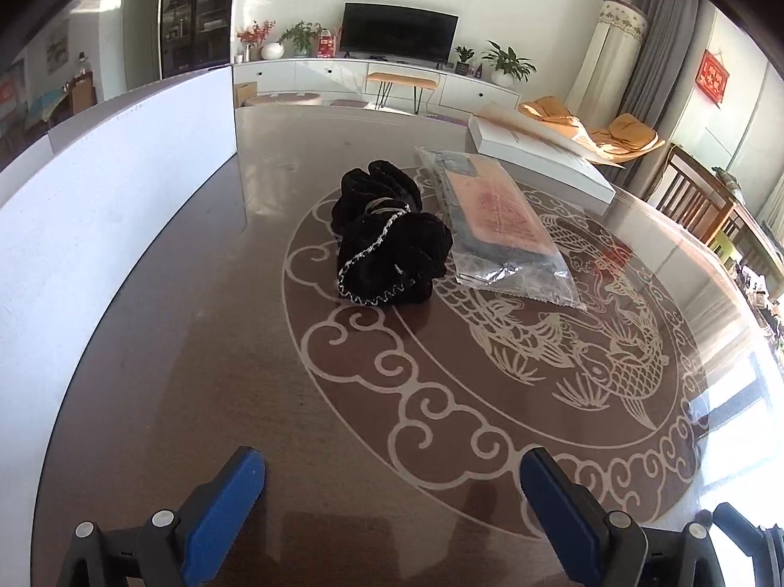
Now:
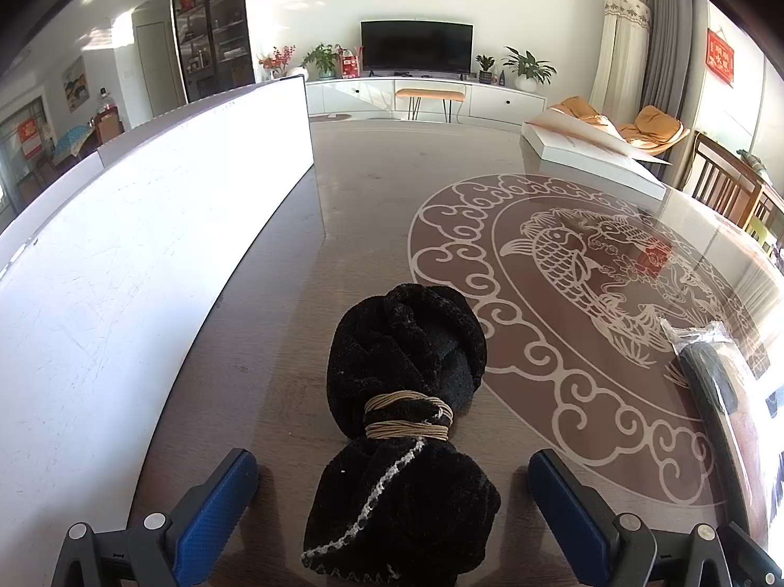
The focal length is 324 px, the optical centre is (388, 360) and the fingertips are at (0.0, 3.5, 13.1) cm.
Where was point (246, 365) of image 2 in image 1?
[133, 367]
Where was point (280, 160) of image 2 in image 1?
[197, 151]
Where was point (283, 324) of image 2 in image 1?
[170, 322]
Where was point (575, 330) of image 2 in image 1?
[445, 339]
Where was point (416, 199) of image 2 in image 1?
[317, 192]
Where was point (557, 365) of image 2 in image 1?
[410, 377]
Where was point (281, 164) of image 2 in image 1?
[198, 155]
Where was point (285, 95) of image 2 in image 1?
[214, 86]
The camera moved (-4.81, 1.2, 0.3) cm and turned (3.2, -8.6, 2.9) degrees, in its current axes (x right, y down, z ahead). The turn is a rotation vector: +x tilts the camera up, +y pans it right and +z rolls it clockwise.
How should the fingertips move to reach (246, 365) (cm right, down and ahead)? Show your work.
In image 1: (133, 367)
Lens distortion: too large to triangulate
Depth: about 14.2 cm
Right of the camera: about -6.7 cm
Down from the camera: about 0.2 cm
Offset = (right, down, depth) - fingertips = (-6.7, 0.2, 14.2) - (0.0, 3.5, 13.1) = (-6.7, -3.3, 1.1) cm
Would closing now pinch that exact spot? no
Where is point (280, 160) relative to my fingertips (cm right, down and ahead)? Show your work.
In image 1: (197, 151)
Lens distortion: too large to triangulate
Depth: about 21.1 cm
Right of the camera: about -8.6 cm
Down from the camera: about -15.9 cm
Offset = (right, down, depth) - fingertips = (-8.6, -15.9, 21.1) - (0.0, 3.5, 13.1) = (-8.6, -19.4, 8.0) cm
Would closing now pinch that exact spot? no
